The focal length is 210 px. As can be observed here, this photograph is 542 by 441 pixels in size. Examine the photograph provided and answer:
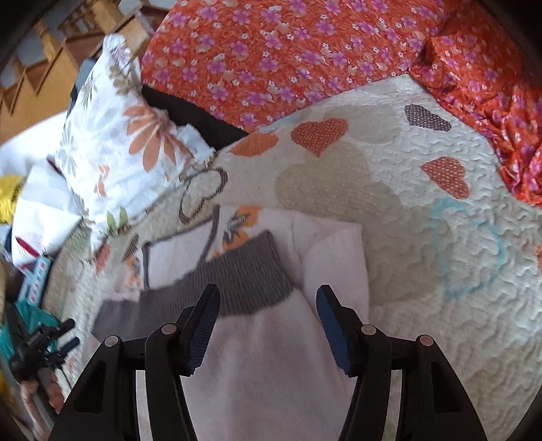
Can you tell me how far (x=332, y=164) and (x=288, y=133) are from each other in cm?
12.0

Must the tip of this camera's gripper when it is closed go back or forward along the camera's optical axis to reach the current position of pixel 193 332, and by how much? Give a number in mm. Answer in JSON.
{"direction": "back", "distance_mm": 55}

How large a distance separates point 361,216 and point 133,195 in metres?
0.412

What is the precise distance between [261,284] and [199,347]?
95mm

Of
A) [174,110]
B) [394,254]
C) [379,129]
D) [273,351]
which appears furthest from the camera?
[174,110]

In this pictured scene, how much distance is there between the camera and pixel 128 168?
0.326 meters

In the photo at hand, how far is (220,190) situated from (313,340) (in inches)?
9.42

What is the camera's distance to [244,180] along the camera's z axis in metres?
0.279

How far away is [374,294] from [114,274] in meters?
0.443

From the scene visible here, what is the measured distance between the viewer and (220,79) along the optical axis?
1.017ft

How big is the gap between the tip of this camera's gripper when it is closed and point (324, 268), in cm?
4.8

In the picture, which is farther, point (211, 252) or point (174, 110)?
point (174, 110)

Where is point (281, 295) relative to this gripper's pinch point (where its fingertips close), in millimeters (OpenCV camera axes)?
(9, 11, 24)

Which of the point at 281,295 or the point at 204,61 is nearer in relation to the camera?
the point at 281,295

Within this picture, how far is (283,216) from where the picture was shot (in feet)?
0.677

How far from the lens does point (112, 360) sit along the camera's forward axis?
1.96 inches

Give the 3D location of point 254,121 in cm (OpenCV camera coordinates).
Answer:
(-2.8, -23.4, 39.1)

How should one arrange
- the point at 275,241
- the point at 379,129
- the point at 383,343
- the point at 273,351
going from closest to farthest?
1. the point at 383,343
2. the point at 273,351
3. the point at 275,241
4. the point at 379,129

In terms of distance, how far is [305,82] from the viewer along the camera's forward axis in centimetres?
32.1

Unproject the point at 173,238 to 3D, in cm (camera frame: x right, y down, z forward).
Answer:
(-13.6, 0.8, 28.0)

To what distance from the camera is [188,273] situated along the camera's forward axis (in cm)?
21.7

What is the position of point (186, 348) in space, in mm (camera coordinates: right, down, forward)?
(-31, 44, 66)

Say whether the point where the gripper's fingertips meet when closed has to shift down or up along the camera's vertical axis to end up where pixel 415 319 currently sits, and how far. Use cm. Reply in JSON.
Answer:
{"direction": "down", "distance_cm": 2.7}

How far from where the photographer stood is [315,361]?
114 mm

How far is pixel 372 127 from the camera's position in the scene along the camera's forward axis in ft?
0.745

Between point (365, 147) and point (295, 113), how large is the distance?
0.602 feet

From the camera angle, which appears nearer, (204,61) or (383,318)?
(383,318)
